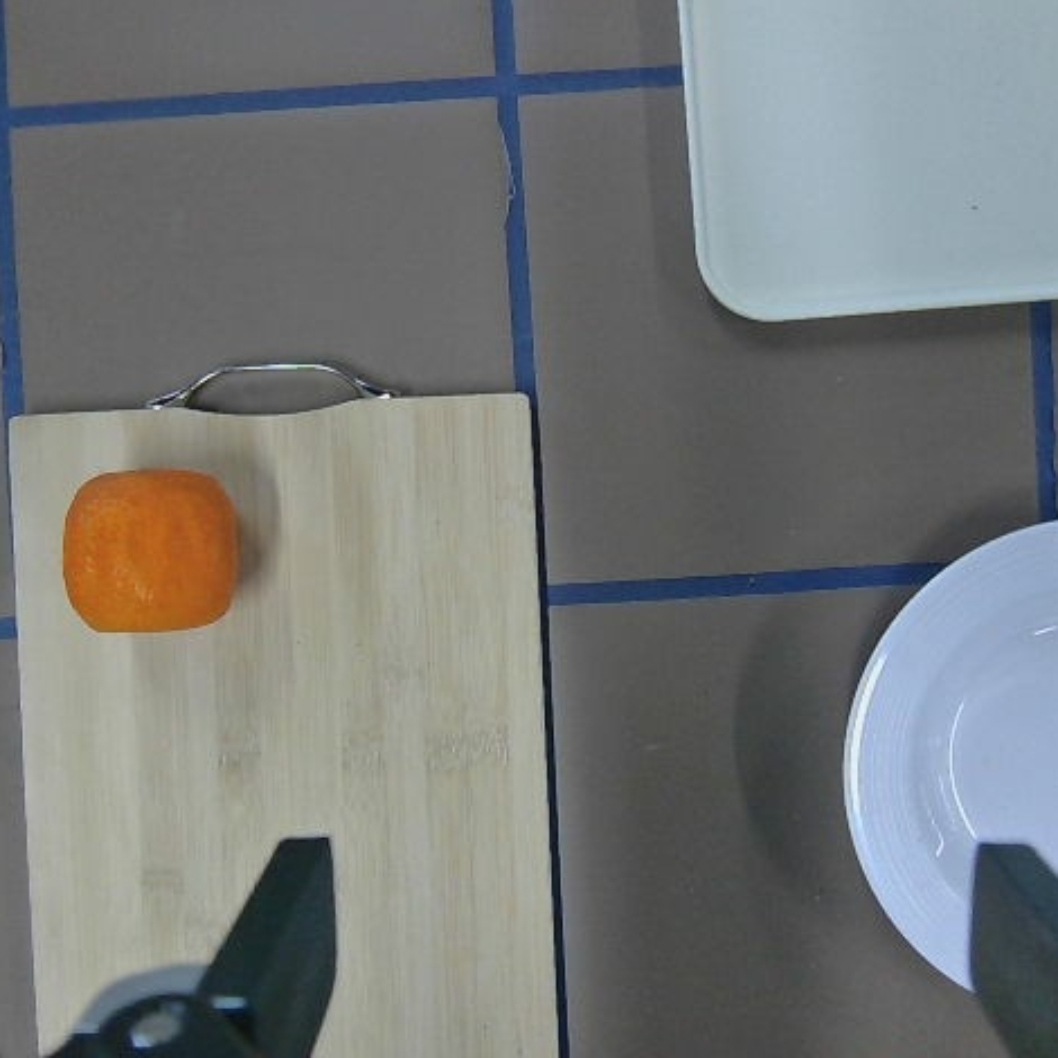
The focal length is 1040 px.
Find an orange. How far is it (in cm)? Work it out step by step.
Location: (149, 545)
Endpoints: (64, 550), (237, 550)
Size in the image = 237 - 64 = 173 px
Real size ≈ 6.7 cm
Distance from the camera = focal length * real size / size in the image = 1040 * 6.7 / 173 = 40.3 cm
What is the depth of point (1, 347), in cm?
49.5
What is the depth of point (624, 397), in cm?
48.8
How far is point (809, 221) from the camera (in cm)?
48.3
